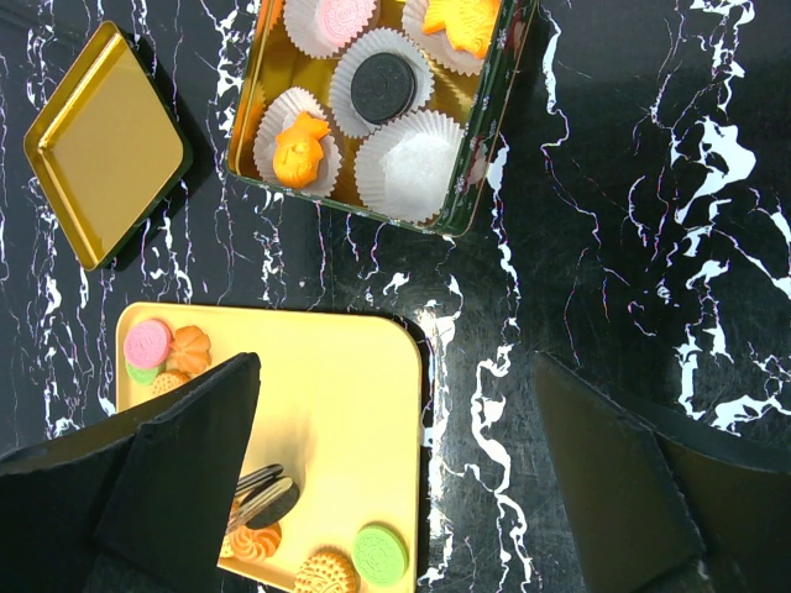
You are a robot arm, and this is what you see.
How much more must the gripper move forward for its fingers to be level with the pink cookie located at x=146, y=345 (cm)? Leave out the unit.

16.7

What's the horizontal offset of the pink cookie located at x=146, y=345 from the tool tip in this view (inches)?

8.8 to the left

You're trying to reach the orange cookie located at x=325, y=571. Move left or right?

left

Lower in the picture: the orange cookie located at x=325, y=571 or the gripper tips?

the orange cookie located at x=325, y=571

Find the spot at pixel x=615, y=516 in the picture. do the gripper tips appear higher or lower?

higher

